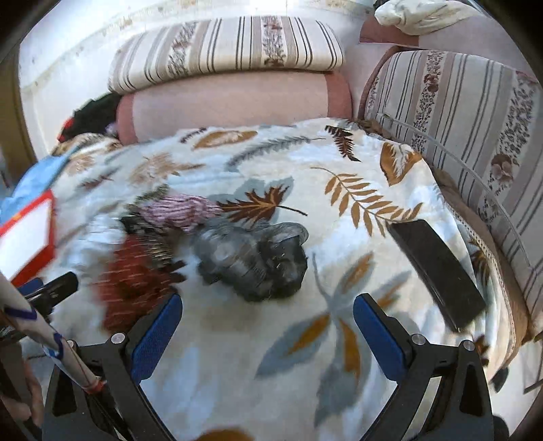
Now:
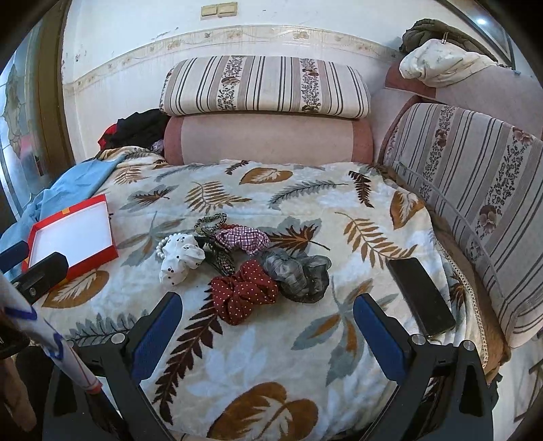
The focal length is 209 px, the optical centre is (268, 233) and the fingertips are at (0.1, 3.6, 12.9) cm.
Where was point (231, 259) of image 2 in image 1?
[168, 242]
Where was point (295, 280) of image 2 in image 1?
[245, 270]
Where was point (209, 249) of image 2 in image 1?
[136, 231]
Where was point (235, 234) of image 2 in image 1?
[163, 206]
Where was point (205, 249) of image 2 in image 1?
[131, 232]
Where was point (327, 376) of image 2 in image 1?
[316, 413]
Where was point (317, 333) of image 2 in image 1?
[295, 347]
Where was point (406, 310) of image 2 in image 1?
[425, 294]
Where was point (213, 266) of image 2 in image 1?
[140, 256]
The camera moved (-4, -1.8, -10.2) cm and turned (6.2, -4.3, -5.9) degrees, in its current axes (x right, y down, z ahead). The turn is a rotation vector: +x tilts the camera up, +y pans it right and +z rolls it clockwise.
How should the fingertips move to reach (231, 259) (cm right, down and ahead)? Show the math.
Match in image 1: (168, 242)
Lens distortion: too large to triangulate
Depth ≈ 32.1 cm
Right of the camera = (x - centre x) · depth / focal length = (231 - 268) · 32.1 / 209 = -5.7 cm
Down from the camera = (y - centre y) · depth / focal length = (259 - 233) · 32.1 / 209 = 4.0 cm
From the fingertips = (right, down, depth) - fingertips = (-5.7, 4.0, 32.1) - (0.1, 3.6, 12.9) = (-5.8, 0.4, 19.2) cm
If I closed now, would that point be between the fingertips? no
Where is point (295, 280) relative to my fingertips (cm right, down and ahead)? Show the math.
Match in image 1: (245, 270)
Lens distortion: small
Corrected for the turn = (245, 270) rotated by (-6.2, 4.3, 5.9) degrees = (255, 292)
Shift in x = 255 - 295 = -40 px
Pixels from centre = 255 - 268 = -13 px
Depth = (focal length · move right - pixels from centre · move ahead) / shift = (209 · (-4) - (-13) · (-10.2)) / (-40) = (-836 - 132.6) / (-40) = -968.6 / (-40) = 24.2 cm
Right of the camera ≈ 3.2 cm
Down from the camera ≈ 5.6 cm
From the fingertips = (right, down, depth) - fingertips = (3.2, 5.6, 24.2) - (0.1, 3.6, 12.9) = (3.1, 2.0, 11.3) cm
If I closed now, would that point be between the fingertips? no
